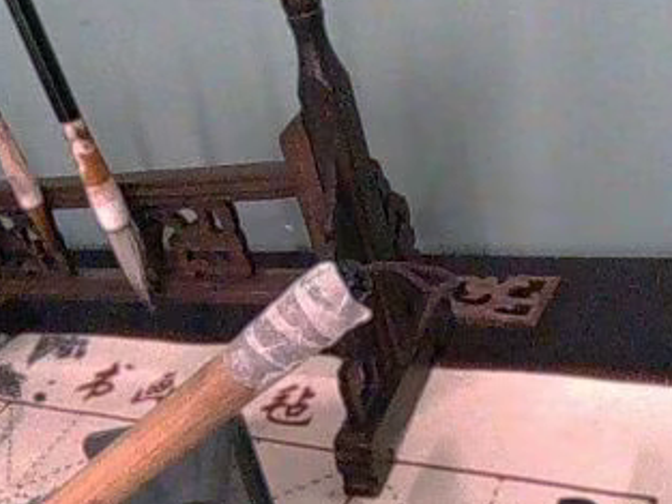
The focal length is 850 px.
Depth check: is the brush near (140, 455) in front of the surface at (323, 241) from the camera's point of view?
yep

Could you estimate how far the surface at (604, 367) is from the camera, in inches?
12.5 inches

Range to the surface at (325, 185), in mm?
284 millimeters

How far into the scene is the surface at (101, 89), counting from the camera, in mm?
478 millimeters

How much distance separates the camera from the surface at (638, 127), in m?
0.353 meters

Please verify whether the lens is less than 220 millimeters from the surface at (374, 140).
nope

